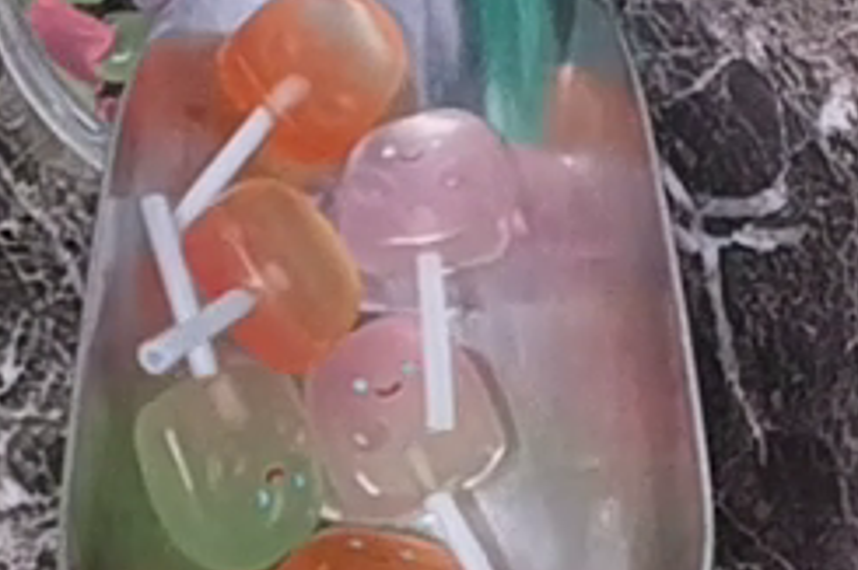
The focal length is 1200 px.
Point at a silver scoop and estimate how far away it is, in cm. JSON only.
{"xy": [593, 515], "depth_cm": 11.2}
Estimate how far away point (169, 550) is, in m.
0.106
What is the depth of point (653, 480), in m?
0.113
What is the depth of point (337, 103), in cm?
12.7
